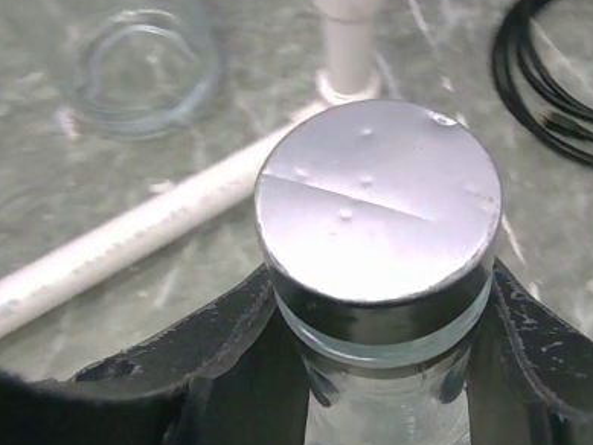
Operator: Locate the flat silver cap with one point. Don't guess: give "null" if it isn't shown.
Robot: 377,206
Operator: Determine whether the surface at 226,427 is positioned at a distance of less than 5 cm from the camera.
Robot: no
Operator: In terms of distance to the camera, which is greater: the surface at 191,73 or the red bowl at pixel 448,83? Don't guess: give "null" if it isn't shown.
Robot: null
